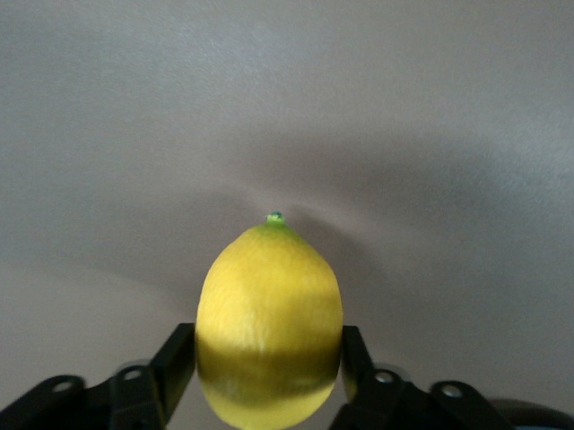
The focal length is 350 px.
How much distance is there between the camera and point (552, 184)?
18.8 cm

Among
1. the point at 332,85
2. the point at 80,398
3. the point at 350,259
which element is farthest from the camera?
the point at 350,259

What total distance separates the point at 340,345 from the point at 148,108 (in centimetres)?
15.5

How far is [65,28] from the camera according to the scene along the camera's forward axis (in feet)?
0.586

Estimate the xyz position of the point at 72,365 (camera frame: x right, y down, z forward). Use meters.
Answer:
(-0.152, 0.102, 0.241)

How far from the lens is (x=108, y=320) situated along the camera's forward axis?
0.750 feet

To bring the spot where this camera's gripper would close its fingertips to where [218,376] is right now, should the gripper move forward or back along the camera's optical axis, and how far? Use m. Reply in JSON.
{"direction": "back", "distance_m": 0.038}

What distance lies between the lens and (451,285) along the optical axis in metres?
0.208

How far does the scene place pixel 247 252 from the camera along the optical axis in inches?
5.51

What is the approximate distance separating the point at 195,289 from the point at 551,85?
22.6 cm

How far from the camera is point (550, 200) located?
190mm

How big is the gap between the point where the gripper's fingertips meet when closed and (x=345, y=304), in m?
0.069

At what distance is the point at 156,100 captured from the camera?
0.612 ft

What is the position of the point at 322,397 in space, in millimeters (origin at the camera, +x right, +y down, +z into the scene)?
(13, 70, 135)

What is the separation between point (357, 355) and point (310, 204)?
0.092 m

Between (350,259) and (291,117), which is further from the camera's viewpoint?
(350,259)

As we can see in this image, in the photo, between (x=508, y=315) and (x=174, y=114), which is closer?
(x=174, y=114)

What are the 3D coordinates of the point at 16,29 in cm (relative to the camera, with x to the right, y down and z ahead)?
(-14.2, -9.9, 18.0)

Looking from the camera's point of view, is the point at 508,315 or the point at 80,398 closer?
the point at 80,398

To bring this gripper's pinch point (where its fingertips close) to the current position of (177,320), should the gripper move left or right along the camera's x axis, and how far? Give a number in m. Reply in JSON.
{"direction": "left", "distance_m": 0.063}

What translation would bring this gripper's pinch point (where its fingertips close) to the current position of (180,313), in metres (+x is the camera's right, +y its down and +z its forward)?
(-0.060, -0.001, 0.059)

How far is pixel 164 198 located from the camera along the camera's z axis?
0.202 m

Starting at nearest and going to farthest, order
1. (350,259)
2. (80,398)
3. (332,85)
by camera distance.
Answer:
1. (80,398)
2. (332,85)
3. (350,259)

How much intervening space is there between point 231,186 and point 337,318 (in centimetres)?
9.7

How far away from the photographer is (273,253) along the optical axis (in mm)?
138

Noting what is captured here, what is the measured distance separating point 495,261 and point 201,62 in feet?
0.652
